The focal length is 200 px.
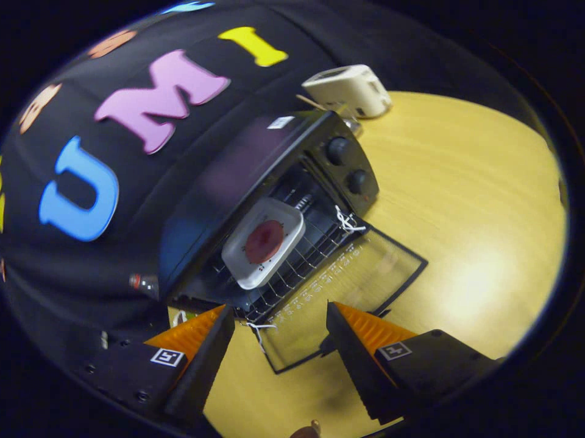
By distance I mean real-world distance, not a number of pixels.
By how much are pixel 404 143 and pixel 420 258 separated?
0.292m

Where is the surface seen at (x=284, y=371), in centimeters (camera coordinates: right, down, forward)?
(-0.6, 28.0, 22.9)

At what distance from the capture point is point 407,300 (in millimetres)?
217

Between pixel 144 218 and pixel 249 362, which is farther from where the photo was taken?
pixel 144 218

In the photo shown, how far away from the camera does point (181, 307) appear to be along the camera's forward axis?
0.212 metres

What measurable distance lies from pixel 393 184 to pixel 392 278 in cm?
19.2

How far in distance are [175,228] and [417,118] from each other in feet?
2.002

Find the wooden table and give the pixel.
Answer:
(463, 213)

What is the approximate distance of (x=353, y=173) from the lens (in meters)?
0.246

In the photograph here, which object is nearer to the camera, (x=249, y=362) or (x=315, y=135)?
(x=315, y=135)

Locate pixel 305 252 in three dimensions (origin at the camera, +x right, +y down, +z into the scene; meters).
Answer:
(0.022, 0.064, 0.325)

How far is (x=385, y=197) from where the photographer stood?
32.3cm

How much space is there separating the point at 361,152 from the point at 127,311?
0.983 meters

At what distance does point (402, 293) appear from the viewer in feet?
0.745

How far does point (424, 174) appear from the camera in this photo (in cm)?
30.3

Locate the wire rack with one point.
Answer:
[304,258]

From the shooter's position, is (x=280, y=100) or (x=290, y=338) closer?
(x=290, y=338)

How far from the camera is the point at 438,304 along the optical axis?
190mm

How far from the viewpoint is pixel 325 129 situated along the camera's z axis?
19.9 cm

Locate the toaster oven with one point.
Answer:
(274,201)
